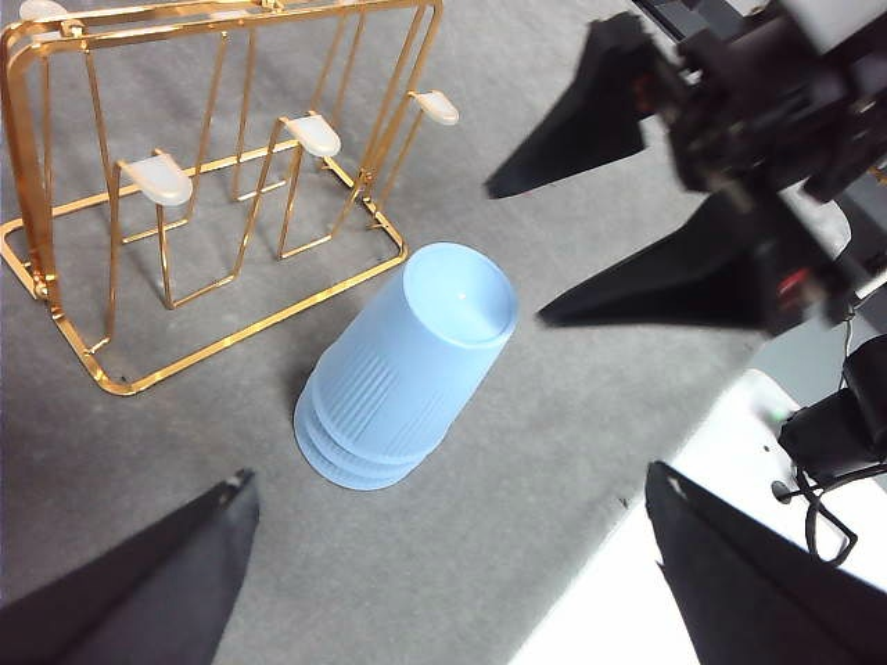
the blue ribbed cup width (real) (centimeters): 6.8
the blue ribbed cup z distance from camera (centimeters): 29.6
